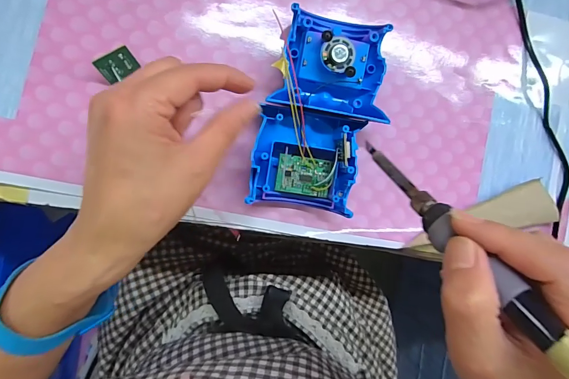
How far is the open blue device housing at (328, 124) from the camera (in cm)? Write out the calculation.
Opposite edges: (345, 22), (305, 206)
Physical size: about 15.3 cm
Size in pixels = sqrt((345 - 305)^2 + (206 - 22)^2) = 188 px
Focal length: about 360 px
Distance from the camera = focal length * physical size / size in pixels = 360 * 15.3 / 188 = 29.3 cm
